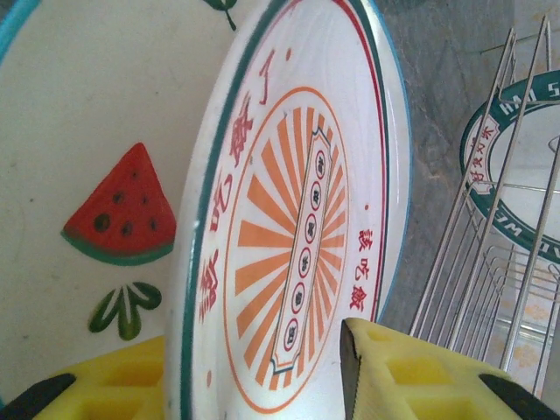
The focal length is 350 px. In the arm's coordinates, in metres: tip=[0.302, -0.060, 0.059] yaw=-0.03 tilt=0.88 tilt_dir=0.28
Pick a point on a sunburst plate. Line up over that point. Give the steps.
Sunburst plate: pixel (297, 219)
Spot straight below the gripper: (194, 295)
Error right in the image ≈ 0.033 m
Error up in the image ≈ 0.024 m
Image right, in the arm's axes = (cos(yaw), sin(yaw)) = (cos(-0.03), sin(-0.03)) = (1.000, -0.030)
Image up, in the arm's axes = (-sin(yaw), cos(yaw)) = (0.030, 1.000)
Move = error right · image right + error up · image up = 0.033 · (1.000, -0.030) + 0.024 · (0.030, 1.000) = (0.034, 0.023) m
New position = tip + move = (0.302, -0.060) + (0.034, 0.023) = (0.336, -0.037) m
Distance to move = √(0.034² + 0.023²) = 0.041 m
Lined up to begin with (within 0.02 m)? 0.041 ≥ 0.02, so no
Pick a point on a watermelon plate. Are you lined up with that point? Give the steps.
Watermelon plate: pixel (87, 132)
Spot straight below the gripper: (194, 295)
Error right in the image ≈ -0.029 m
Error up in the image ≈ 0.056 m
Image right, in the arm's axes = (cos(yaw), sin(yaw)) = (cos(-0.03), sin(-0.03)) = (1.000, -0.030)
Image up, in the arm's axes = (-sin(yaw), cos(yaw)) = (0.030, 1.000)
Move = error right · image right + error up · image up = -0.029 · (1.000, -0.030) + 0.056 · (0.030, 1.000) = (-0.027, 0.057) m
New position = tip + move = (0.302, -0.060) + (-0.027, 0.057) = (0.275, -0.003) m
Distance to move = √((-0.027)² + 0.057²) = 0.063 m
Lined up (within 0.02 m)? 0.063 ≥ 0.02, so no
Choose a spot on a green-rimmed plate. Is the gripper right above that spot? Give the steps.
Green-rimmed plate: pixel (515, 192)
Spot straight below the gripper: (194, 295)
Error right in the image ≈ 0.258 m
Error up in the image ≈ 0.009 m
Image right, in the arm's axes = (cos(yaw), sin(yaw)) = (cos(-0.03), sin(-0.03)) = (1.000, -0.030)
Image up, in the arm's axes = (-sin(yaw), cos(yaw)) = (0.030, 1.000)
Move = error right · image right + error up · image up = 0.258 · (1.000, -0.030) + 0.009 · (0.030, 1.000) = (0.258, 0.001) m
New position = tip + move = (0.302, -0.060) + (0.258, 0.001) = (0.560, -0.059) m
Distance to move = √(0.258² + 0.001²) = 0.258 m
Lined up (within 0.02 m)? 0.258 ≥ 0.02, so no
